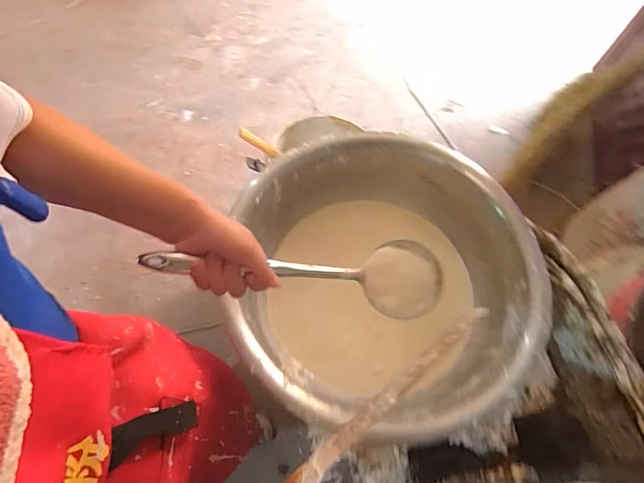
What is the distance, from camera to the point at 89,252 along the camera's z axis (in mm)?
1416

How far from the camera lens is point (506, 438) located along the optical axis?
0.696 m

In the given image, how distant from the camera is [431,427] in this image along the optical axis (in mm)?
567

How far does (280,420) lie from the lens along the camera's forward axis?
1.218 m

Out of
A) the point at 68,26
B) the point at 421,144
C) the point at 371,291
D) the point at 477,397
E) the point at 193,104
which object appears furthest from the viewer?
the point at 68,26

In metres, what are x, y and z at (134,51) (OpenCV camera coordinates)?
(-0.910, -0.925, 1.947)

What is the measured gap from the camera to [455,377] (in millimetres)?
713

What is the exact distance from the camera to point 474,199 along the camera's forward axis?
74.3 centimetres

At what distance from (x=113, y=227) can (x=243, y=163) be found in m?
0.561

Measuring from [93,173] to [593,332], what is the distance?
2.573 ft

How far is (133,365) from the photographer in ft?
1.429

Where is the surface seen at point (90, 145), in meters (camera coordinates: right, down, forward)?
(-0.208, -0.086, 0.358)

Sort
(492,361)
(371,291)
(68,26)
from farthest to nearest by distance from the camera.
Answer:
(68,26), (492,361), (371,291)

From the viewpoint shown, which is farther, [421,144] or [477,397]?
[421,144]

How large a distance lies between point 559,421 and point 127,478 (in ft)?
2.932

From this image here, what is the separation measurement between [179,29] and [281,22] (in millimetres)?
501

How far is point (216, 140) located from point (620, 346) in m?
1.496

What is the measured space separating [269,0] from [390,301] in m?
2.003

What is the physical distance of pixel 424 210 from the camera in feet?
2.703

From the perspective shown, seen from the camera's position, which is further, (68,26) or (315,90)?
(68,26)

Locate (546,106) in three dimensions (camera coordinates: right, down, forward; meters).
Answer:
(0.895, -0.542, 1.715)

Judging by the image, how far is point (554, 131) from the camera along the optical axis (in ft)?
4.885

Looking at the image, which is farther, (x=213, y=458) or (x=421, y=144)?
(x=421, y=144)
